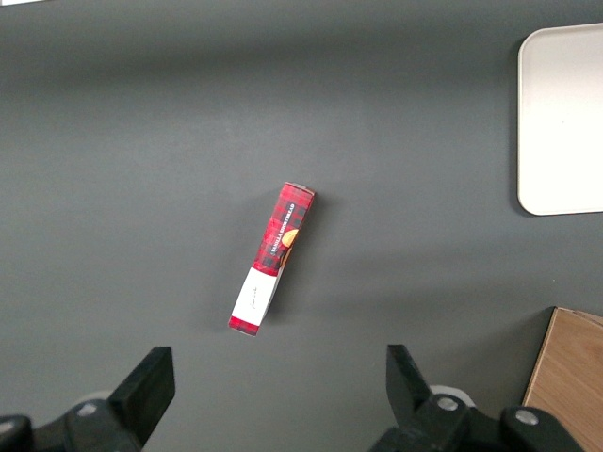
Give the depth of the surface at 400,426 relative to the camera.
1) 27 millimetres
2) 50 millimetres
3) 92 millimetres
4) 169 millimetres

3

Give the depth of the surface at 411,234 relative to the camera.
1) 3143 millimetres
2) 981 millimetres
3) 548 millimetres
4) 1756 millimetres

3

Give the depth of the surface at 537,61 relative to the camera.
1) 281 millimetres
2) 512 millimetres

2

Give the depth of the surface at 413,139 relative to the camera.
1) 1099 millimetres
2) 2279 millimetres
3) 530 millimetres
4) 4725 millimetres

3

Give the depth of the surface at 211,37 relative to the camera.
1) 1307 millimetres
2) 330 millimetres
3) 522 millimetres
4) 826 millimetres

3

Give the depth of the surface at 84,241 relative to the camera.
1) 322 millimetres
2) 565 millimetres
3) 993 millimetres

2

